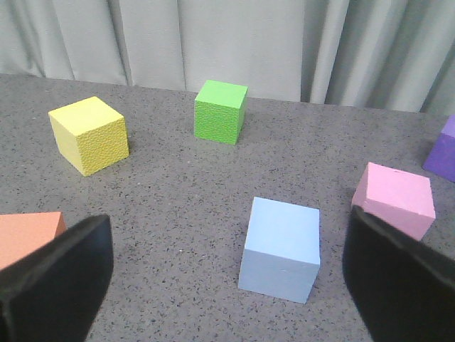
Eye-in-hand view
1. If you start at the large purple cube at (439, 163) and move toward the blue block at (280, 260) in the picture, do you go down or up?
down
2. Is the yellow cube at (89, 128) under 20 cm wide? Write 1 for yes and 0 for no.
1
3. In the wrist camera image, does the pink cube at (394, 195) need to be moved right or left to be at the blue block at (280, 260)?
left
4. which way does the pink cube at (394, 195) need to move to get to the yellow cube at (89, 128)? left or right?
left
